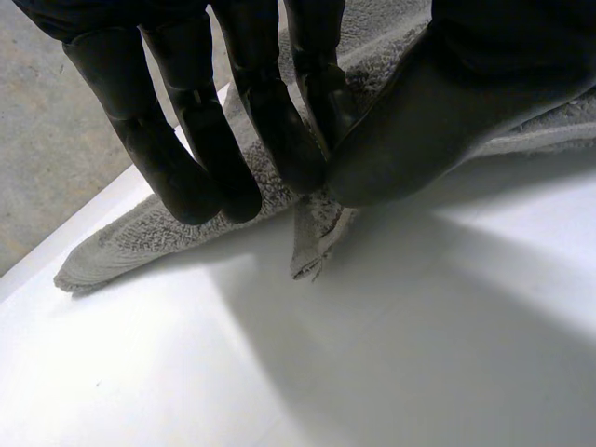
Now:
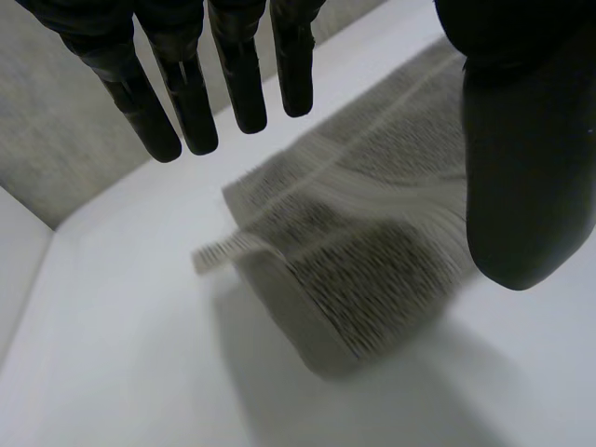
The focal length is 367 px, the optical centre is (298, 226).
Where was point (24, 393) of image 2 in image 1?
out of view
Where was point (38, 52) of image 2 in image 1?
out of view
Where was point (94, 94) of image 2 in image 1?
[5, 146]
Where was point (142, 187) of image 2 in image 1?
[64, 242]
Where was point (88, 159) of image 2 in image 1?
[11, 217]
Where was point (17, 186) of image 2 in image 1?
out of view
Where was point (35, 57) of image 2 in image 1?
out of view
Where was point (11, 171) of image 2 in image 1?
out of view
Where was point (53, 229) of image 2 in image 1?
out of view
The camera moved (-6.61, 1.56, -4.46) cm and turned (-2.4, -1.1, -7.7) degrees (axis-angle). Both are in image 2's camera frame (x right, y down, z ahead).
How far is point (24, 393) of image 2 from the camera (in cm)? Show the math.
Match in image 1: out of view, so can't triangulate
Estimated depth ≈ 26.5 cm
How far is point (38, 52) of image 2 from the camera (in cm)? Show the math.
Match in image 1: out of view, so can't triangulate
Estimated depth ≈ 49.2 cm
